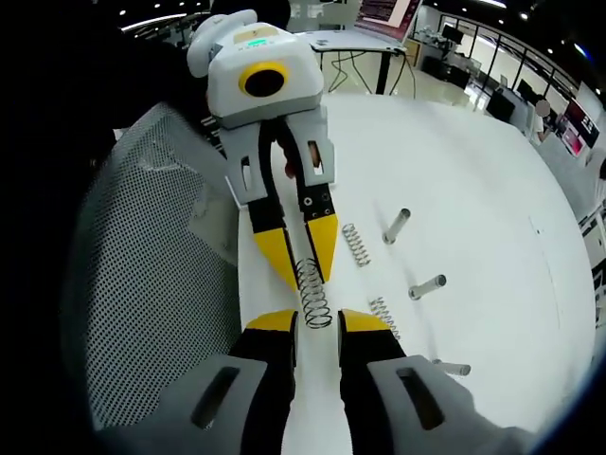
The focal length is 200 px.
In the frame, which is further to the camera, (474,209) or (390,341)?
(474,209)

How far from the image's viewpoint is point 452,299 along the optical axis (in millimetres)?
189

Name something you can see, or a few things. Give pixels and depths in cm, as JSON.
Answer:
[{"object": "table", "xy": [454, 171], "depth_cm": 30.2}]

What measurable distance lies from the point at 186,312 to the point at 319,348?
0.467 ft

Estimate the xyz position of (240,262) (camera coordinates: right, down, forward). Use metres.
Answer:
(-0.083, 0.043, 0.227)

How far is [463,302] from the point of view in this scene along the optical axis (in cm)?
18.4

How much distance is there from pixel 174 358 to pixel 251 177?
0.184 meters

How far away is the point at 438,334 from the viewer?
0.557 ft

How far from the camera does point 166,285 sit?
0.154 m

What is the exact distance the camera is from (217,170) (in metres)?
0.267

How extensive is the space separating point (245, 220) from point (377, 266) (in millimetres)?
176

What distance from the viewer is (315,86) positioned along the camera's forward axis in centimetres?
10.4

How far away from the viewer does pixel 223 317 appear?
0.210 m

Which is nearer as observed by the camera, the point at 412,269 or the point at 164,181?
the point at 164,181

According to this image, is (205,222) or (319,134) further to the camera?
(205,222)

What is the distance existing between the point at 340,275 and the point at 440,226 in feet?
0.537

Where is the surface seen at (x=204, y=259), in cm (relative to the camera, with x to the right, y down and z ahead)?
(-12.5, 4.0, 21.4)

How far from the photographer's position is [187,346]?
14.9 centimetres
